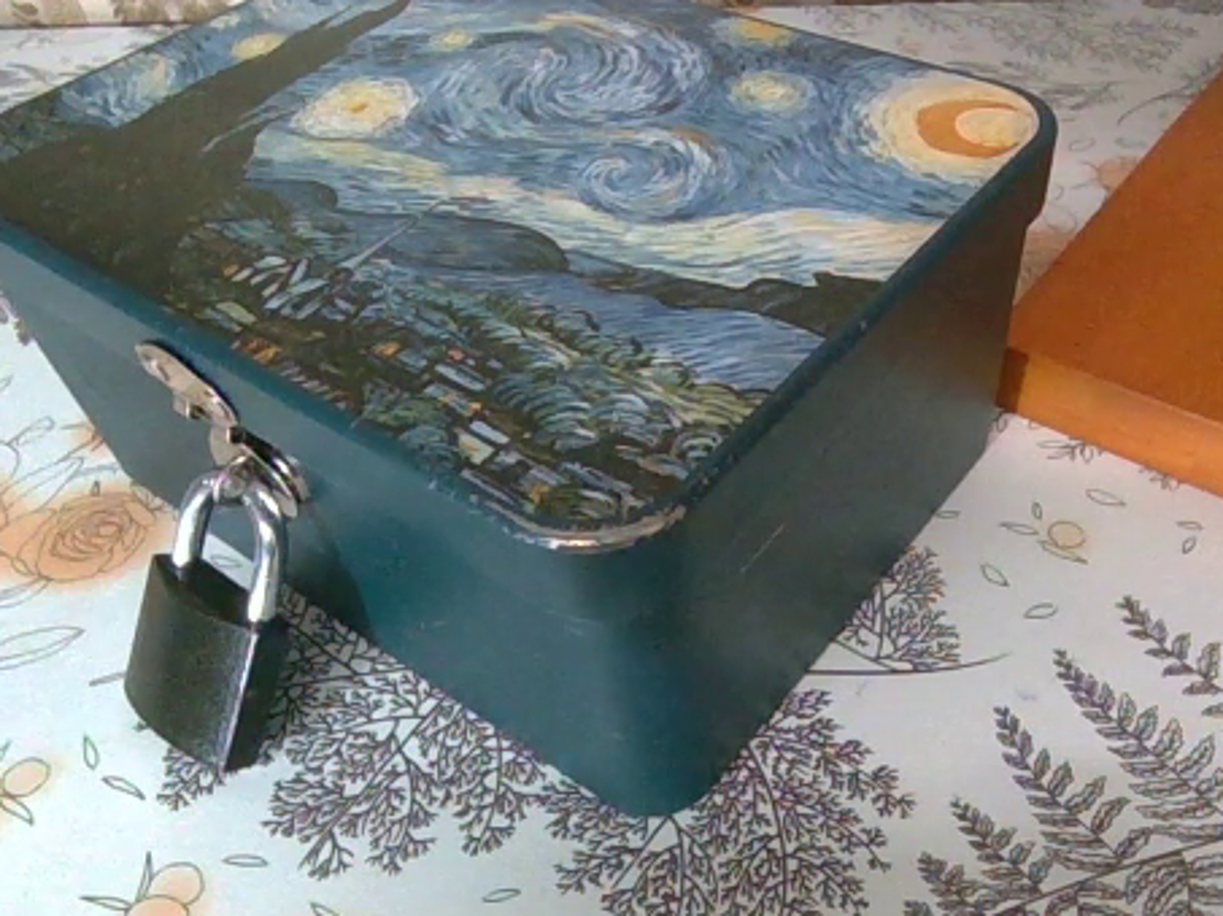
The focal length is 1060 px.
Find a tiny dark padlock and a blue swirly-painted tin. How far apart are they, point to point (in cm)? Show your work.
Tiny dark padlock: pixel (206, 639), depth ≈ 17.8 cm
Blue swirly-painted tin: pixel (544, 285), depth ≈ 15.6 cm
Offset across the image ≈ 8.2 cm
Depth offset = 17.8 - 15.6 = 2.2 cm
Distance = √(offset across the image² + depth offset²) = √(8.2² + 2.2²) = 8.5 cm
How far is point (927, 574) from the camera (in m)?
0.215
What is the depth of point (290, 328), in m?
0.153
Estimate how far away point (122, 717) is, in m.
0.200
